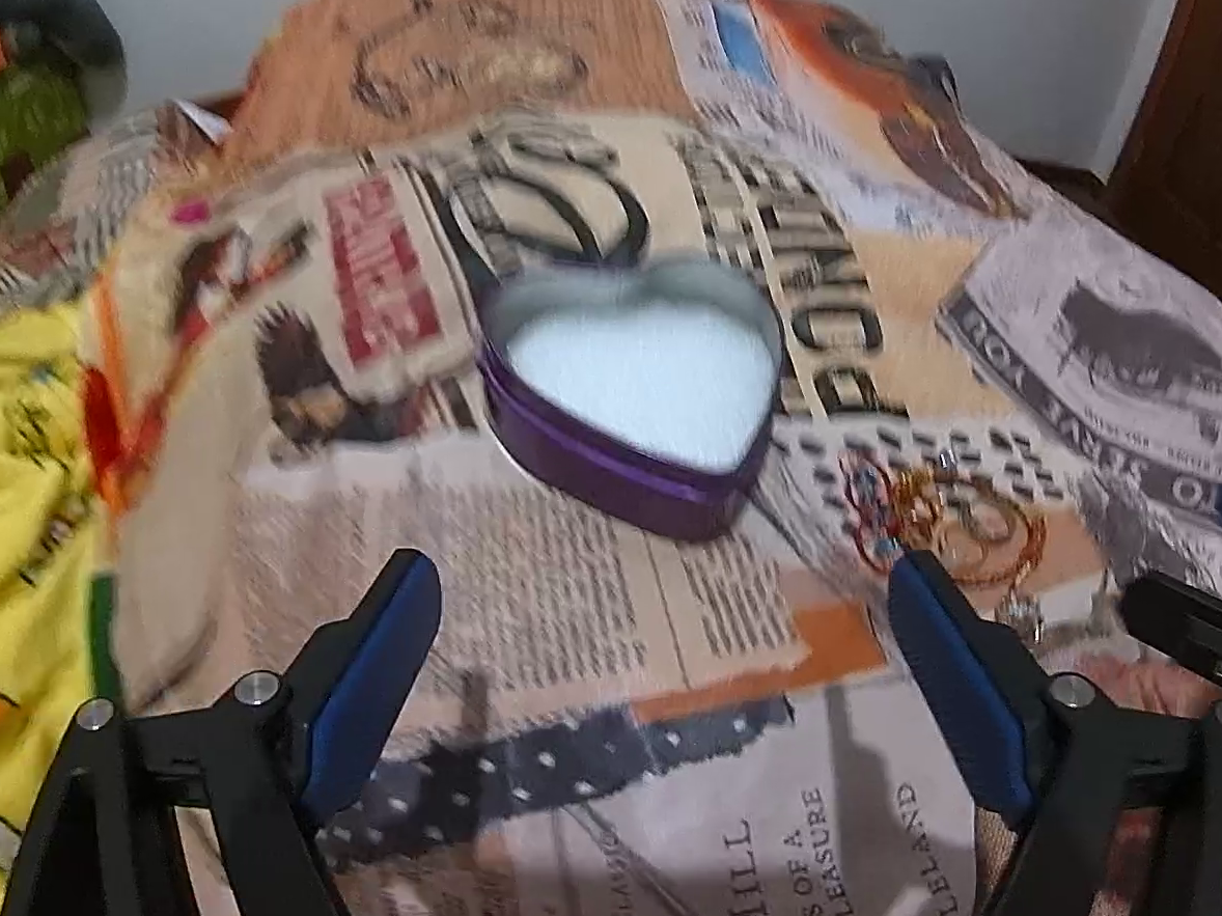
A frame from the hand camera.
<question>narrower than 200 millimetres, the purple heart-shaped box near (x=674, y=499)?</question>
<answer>Yep</answer>
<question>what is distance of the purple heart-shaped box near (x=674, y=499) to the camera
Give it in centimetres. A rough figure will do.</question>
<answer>18 centimetres</answer>
